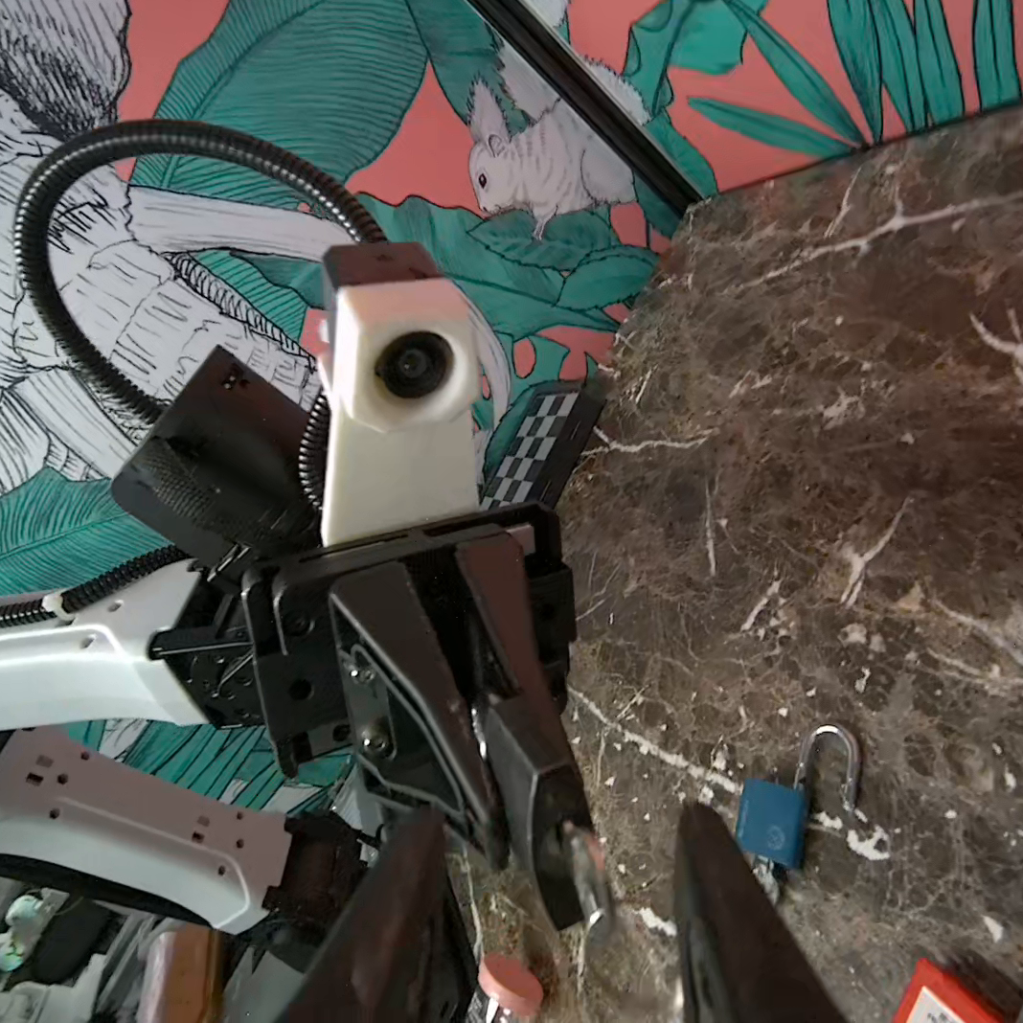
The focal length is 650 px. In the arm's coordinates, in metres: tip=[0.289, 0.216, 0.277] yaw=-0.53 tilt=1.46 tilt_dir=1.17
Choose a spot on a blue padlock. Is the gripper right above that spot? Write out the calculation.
Blue padlock: at (773, 820)
Where the gripper would land: right of the picture
Offset right in the picture ≈ -0.098 m
Offset up in the picture ≈ 0.121 m
Picture right, in the arm's axes = (cos(yaw), sin(yaw)) = (cos(-0.53), sin(-0.53)) = (0.863, -0.506)
Picture up, in the arm's axes = (-sin(yaw), cos(yaw)) = (0.506, 0.863)
Move = offset right × picture right + offset up × picture up = -0.098 × (0.863, -0.506) + 0.121 × (0.506, 0.863) = (-0.023, 0.154) m
Goal = tip + move = (0.289, 0.216) + (-0.023, 0.154) = (0.266, 0.370) m
Length of the move = √((-0.023)² + 0.154²) = 0.156 m
Lined up (within 0.02 m)? 0.156 ≥ 0.02, so no
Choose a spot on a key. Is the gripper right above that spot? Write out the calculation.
Key: at (586, 868)
Where the gripper would land: right of the picture
Offset right in the picture ≈ -0.013 m
Offset up in the picture ≈ 0.007 m
Picture right, in the arm's axes = (cos(yaw), sin(yaw)) = (cos(-0.53), sin(-0.53)) = (0.863, -0.506)
Picture up, in the arm's axes = (-sin(yaw), cos(yaw)) = (0.506, 0.863)
Move = offset right × picture right + offset up × picture up = -0.013 × (0.863, -0.506) + 0.007 × (0.506, 0.863) = (-0.008, 0.013) m
Goal = tip + move = (0.289, 0.216) + (-0.008, 0.013) = (0.281, 0.229) m
Length of the move = √((-0.008)² + 0.013²) = 0.015 m
Lined up (within 0.02 m)? 0.015 < 0.02, so yes
